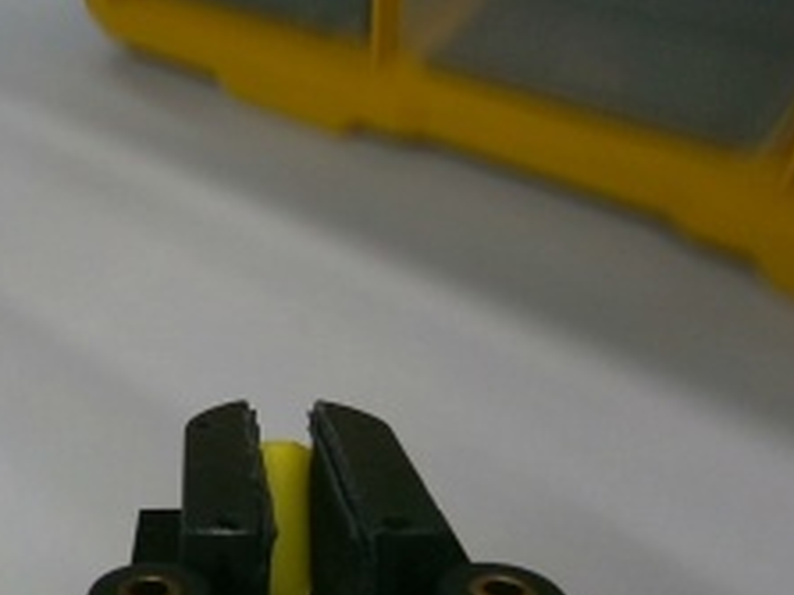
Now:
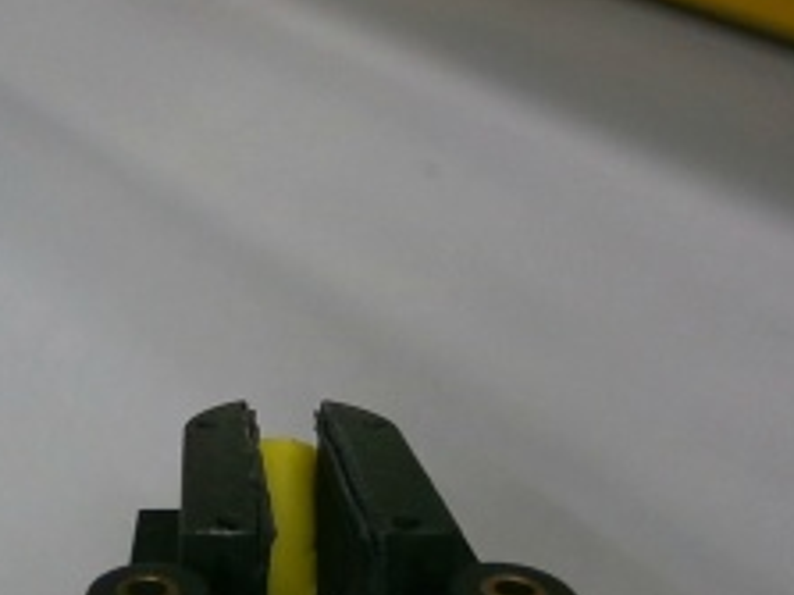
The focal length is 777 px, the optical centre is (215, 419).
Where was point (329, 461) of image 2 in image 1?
on the gripper
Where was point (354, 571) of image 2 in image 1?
on the gripper
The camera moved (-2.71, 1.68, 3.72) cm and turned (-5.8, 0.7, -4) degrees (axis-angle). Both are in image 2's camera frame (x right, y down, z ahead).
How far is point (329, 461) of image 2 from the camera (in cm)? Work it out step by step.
Match in image 1: it moves with the camera, so can't triangulate
Depth: about 8.9 cm
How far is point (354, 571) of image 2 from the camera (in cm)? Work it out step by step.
Match in image 1: it moves with the camera, so can't triangulate
Depth: about 7.9 cm
